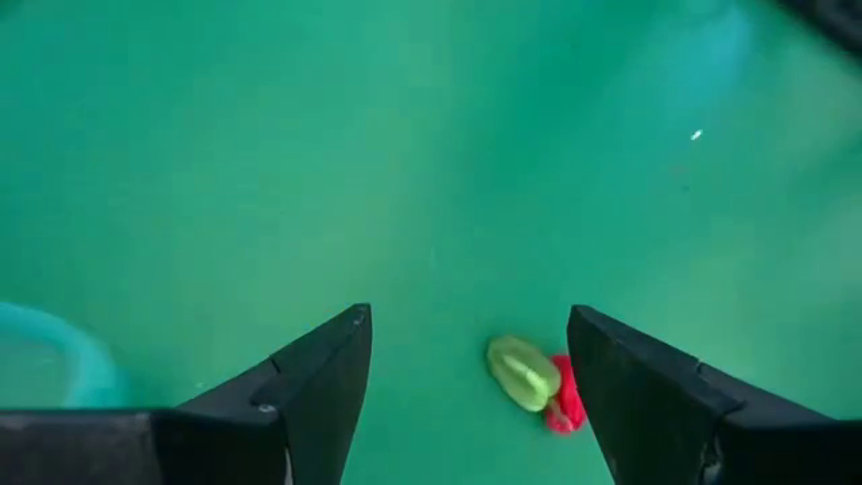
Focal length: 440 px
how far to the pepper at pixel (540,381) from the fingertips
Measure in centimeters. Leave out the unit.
12.8

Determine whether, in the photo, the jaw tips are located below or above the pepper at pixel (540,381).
above

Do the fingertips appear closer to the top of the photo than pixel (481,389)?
yes

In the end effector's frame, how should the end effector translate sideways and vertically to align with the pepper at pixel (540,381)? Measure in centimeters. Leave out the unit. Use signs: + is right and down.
4.3, 8.3

